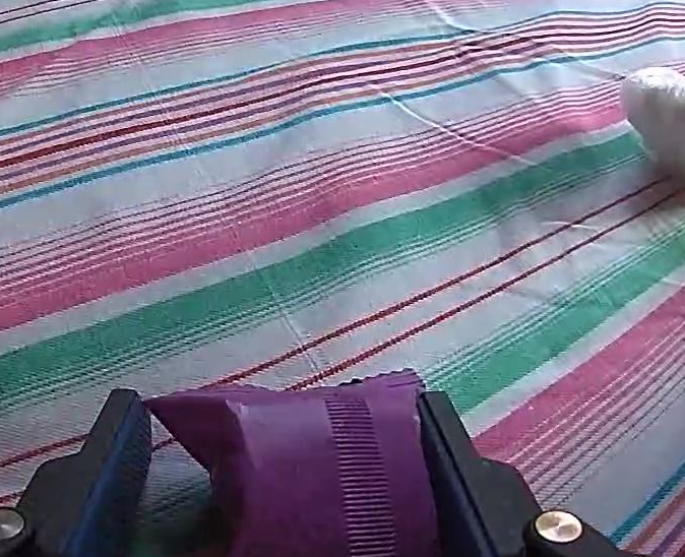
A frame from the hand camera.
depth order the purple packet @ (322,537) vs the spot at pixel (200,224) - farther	The spot at pixel (200,224)
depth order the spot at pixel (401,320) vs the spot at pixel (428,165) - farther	The spot at pixel (428,165)
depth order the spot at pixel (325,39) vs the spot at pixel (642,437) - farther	The spot at pixel (325,39)
